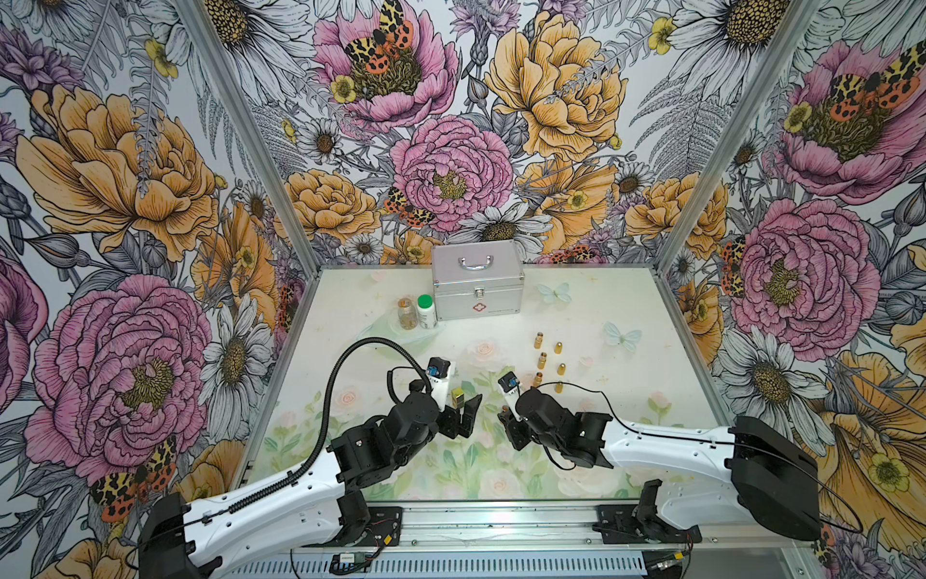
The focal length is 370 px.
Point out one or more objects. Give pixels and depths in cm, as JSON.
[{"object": "clear jar brown contents", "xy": [407, 316], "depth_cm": 105.5}, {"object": "white bottle green cap", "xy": [426, 303], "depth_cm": 101.7}]
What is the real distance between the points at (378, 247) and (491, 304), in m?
0.439
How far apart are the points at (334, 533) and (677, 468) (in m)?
0.558
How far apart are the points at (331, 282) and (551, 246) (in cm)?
73.7
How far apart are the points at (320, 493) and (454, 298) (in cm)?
61.2
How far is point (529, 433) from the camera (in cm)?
71.1
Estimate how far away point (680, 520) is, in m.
0.612
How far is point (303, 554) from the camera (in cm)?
72.7
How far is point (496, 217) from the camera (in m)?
1.128
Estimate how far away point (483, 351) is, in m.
1.037
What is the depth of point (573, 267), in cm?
128.8
